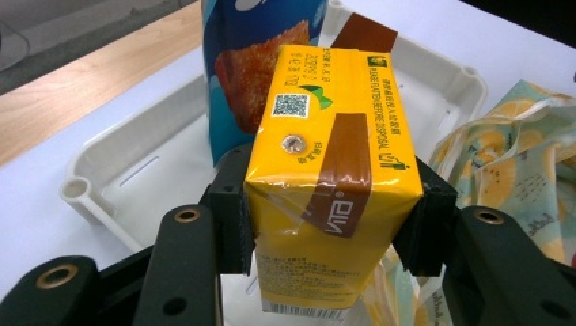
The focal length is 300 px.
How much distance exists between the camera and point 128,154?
21.7cm

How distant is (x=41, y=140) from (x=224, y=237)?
0.260m

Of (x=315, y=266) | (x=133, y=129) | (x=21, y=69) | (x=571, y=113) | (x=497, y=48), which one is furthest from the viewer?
(x=21, y=69)

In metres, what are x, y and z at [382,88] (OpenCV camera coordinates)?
(0.030, -0.024, 0.094)

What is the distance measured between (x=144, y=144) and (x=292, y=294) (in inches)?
6.62

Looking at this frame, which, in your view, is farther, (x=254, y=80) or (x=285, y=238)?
(x=254, y=80)

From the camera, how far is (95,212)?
16.4cm

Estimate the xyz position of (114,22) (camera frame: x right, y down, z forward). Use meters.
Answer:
(-0.821, -0.669, 1.386)

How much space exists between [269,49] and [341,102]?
94mm

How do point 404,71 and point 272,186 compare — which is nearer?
point 272,186

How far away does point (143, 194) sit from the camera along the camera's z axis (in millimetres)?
212

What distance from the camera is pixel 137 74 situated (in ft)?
1.008

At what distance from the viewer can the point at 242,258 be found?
0.263 ft

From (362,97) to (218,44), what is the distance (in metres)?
0.091

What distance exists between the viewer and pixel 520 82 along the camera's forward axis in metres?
0.243

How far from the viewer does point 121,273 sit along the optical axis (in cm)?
6.7

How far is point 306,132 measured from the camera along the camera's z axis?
0.080 m

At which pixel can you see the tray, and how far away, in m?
(128,184), 0.215 m
